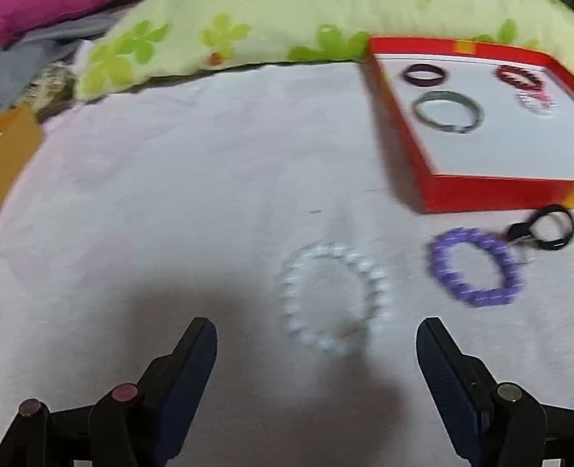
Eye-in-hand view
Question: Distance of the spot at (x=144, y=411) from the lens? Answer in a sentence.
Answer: The spot at (x=144, y=411) sits about 2.8 in away.

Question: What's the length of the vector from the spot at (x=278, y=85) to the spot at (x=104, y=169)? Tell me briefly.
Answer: Somewhere around 7.9 in.

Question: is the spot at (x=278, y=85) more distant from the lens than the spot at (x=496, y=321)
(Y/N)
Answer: Y

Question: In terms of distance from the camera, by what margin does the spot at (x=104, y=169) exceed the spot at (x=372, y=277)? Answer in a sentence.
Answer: The gap is 4.0 in.

